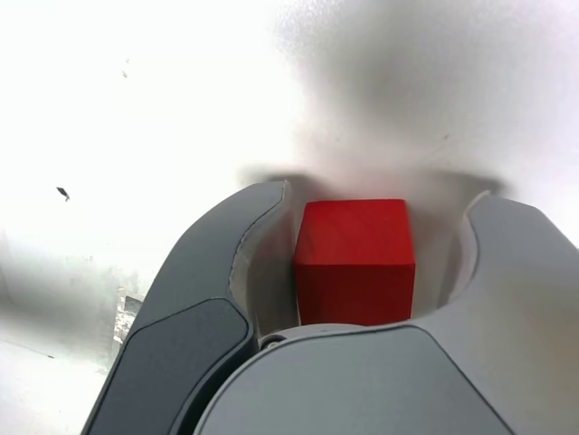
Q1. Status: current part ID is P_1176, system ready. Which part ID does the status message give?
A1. P_1176

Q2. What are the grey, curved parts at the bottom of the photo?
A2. Parts of the gripper

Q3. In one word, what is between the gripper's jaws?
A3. Cube

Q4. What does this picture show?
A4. A grey robot gripper has its jaws around a red cube, against a bright white surface with a few dark marks.

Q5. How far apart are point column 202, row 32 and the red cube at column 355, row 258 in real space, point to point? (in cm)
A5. 9.0 cm

